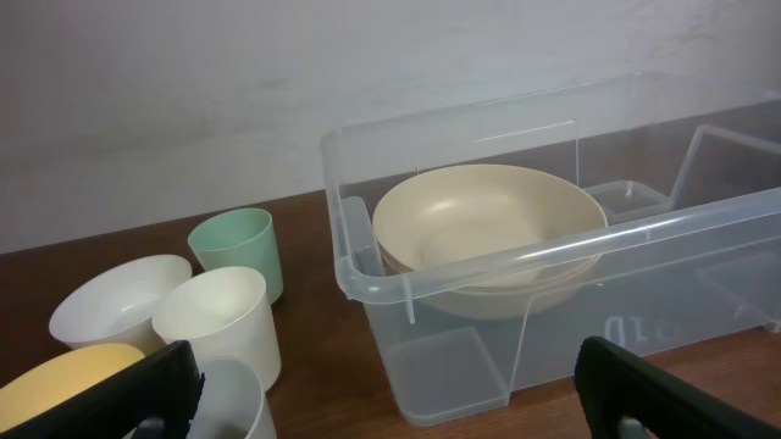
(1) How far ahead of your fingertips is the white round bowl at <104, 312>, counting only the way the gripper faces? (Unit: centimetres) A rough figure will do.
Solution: Roughly 24 cm ahead of the tips.
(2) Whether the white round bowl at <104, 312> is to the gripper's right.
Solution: no
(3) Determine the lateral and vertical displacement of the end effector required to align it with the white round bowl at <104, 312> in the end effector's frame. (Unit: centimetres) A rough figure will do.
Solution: The gripper should go 29 cm left and 19 cm down.
